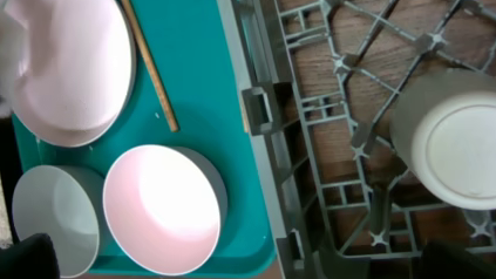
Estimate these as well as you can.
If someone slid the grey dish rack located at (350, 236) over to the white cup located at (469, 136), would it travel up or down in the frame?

up

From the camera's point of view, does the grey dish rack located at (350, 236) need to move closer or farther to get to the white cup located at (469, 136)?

closer

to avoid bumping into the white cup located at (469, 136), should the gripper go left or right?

left

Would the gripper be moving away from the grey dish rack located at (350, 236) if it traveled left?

yes

